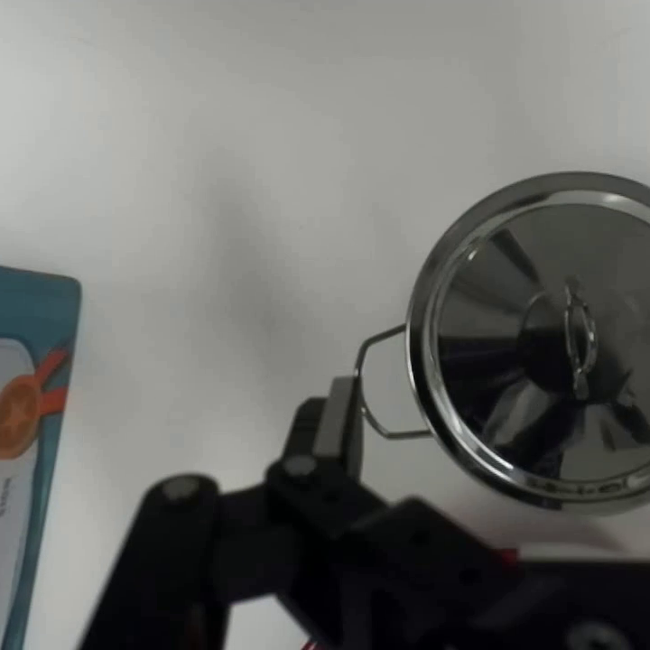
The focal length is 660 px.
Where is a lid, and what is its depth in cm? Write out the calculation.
Pixel: (633, 302)
Opposite edges: (508, 496), (646, 186)
Size in the image = √((646 − 508)² + (496 − 186)²) = 339 px
Physical size ≈ 9.7 cm
Distance from the camera = focal length × physical size / size in the image = 660 × 9.7 / 339 = 18.9 cm
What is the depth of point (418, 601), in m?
0.085
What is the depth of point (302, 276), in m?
0.263
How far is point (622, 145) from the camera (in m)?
0.261
